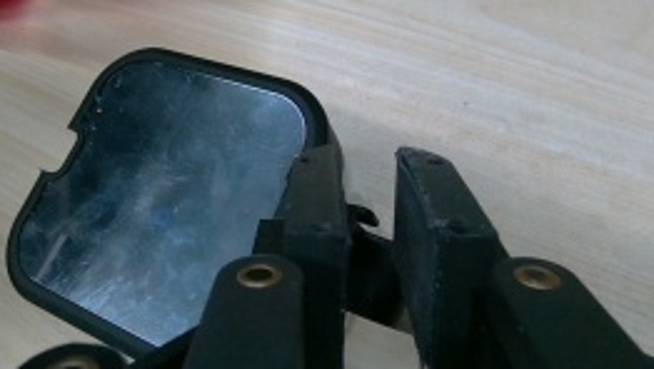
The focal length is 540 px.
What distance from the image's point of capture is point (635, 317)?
17.6cm

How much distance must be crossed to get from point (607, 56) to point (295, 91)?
0.137 meters

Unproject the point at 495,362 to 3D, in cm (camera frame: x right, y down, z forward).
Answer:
(2.1, 2.3, 7.0)

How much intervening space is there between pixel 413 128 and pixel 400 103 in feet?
0.041

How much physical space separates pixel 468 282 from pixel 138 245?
8.4 centimetres

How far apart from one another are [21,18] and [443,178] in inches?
11.66

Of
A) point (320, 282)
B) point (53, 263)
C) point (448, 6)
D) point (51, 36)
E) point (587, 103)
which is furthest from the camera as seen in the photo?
point (51, 36)

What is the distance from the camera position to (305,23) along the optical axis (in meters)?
0.246

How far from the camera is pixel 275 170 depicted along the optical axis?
13.0 cm

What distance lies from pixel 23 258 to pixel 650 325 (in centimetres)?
18.4

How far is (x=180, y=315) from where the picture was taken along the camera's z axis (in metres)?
0.114

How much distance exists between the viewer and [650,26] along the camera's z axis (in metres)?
0.205

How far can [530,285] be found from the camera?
69 mm

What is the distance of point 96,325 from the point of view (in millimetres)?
124

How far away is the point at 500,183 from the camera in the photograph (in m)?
0.200

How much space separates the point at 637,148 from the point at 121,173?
17.2 centimetres

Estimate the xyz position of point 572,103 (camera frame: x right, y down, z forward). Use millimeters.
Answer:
(92, -31, 203)

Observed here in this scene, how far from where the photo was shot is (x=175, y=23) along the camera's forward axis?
10.50 inches

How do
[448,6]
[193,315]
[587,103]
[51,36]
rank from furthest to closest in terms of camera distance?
[51,36], [448,6], [587,103], [193,315]

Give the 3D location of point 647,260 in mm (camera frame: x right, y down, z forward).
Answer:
(106, 25, 180)

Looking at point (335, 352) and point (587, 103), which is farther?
point (587, 103)

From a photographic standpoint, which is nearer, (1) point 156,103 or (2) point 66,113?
(1) point 156,103

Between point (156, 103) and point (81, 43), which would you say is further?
point (81, 43)
